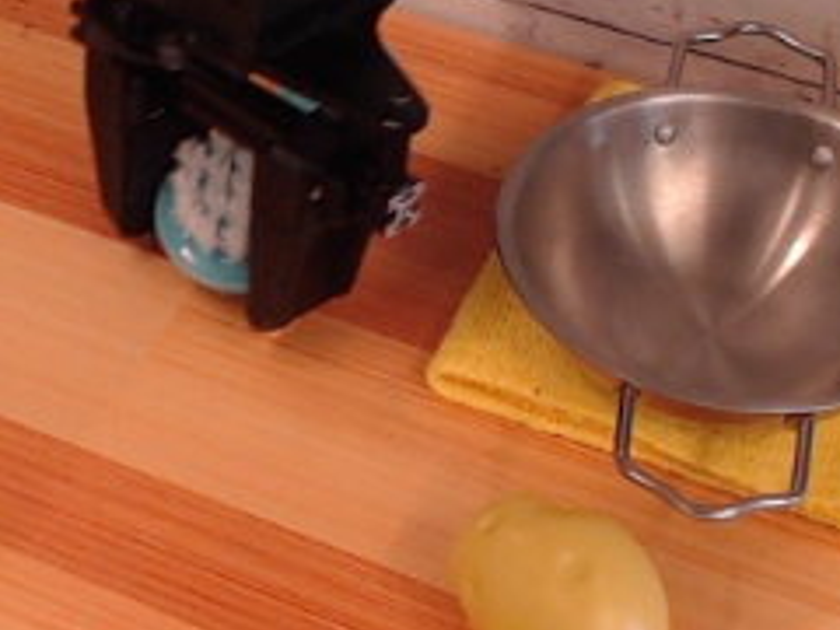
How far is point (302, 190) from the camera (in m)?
0.44
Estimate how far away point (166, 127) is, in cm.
49.0
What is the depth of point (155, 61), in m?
0.47
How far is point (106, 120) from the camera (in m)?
0.48
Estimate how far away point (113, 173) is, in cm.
49.2
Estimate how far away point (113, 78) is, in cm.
47.3
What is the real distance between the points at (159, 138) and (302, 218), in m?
0.06
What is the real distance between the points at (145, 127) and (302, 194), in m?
0.06
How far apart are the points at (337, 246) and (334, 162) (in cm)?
3.7
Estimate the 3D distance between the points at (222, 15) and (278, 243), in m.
0.05
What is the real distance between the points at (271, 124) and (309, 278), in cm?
3.4
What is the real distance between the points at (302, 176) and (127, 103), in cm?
5.8
